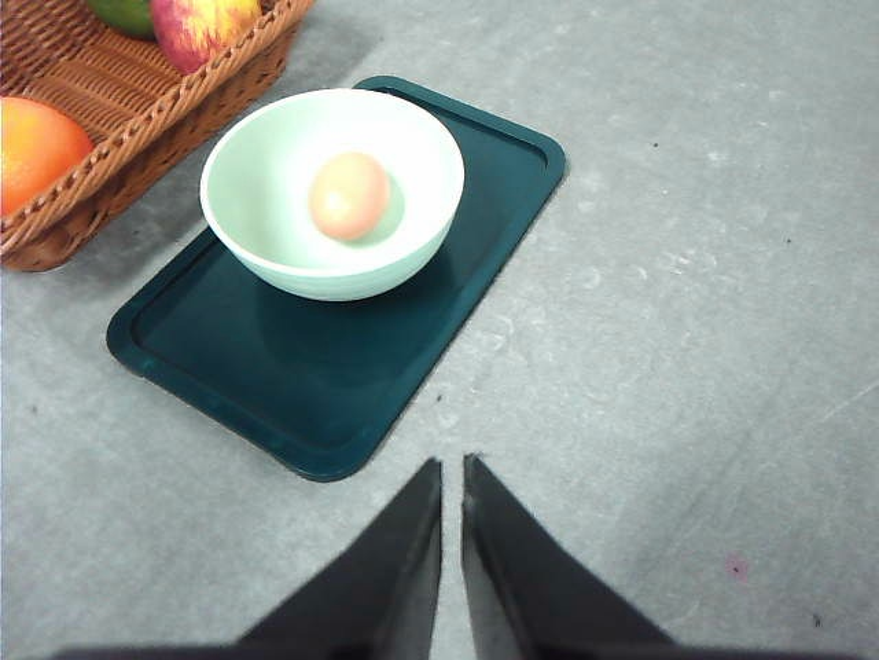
Suppose a half-photo thumbnail must exclude the orange seen at x=44, y=143. Which half, left or right, should it show? -> Right.
Should a centred tool travel towards or away from the left side of the frame to grab the basket seen at x=144, y=116? -> Towards.
To centre the orange seen at x=44, y=143, which direction would be counterproductive to pan, right or left? -> Right.
